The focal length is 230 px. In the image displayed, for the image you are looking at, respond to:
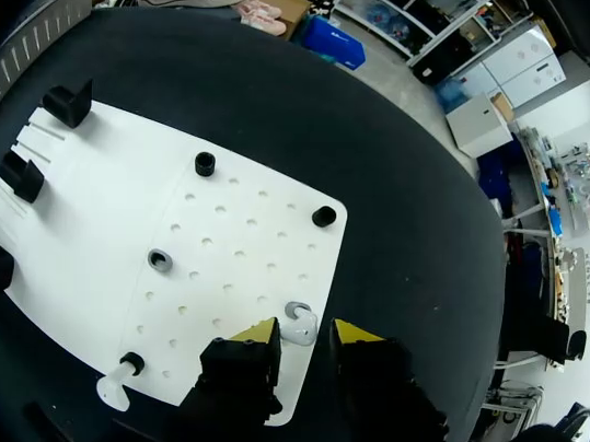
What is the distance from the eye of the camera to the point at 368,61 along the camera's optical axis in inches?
68.22

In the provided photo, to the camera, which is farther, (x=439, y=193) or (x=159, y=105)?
(x=439, y=193)

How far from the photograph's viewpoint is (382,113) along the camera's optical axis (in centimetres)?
23.2

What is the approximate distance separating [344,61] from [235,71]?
110.7 centimetres

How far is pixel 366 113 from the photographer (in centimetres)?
21.8

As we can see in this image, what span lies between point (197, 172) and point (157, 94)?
89 mm

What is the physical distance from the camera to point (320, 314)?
0.441 feet

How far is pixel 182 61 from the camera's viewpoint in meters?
0.155

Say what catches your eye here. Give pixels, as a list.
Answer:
- grey ring (160, 259)
- white earbud (300, 324)

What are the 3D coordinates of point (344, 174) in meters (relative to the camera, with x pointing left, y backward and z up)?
(-0.039, -0.180, 0.038)

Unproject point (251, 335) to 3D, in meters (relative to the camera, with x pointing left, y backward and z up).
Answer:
(0.018, -0.084, -0.046)

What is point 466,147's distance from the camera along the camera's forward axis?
1814 mm

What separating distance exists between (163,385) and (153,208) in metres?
0.101

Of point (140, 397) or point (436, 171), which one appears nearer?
point (140, 397)

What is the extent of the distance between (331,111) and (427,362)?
0.848 ft

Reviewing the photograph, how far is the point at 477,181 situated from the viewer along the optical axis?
76.26 inches

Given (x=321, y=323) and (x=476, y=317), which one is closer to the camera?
(x=321, y=323)

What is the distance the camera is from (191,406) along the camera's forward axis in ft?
0.165
